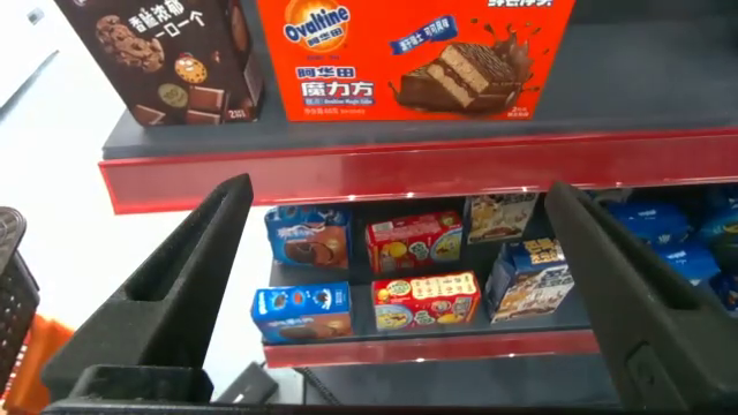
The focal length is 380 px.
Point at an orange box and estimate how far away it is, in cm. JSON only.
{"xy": [381, 59], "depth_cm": 23.3}
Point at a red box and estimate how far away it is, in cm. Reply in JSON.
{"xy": [421, 301], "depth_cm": 52.9}
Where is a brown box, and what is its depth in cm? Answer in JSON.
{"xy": [170, 47], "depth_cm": 23.4}
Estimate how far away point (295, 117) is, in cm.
27.1
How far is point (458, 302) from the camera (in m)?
0.535
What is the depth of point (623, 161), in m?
0.267
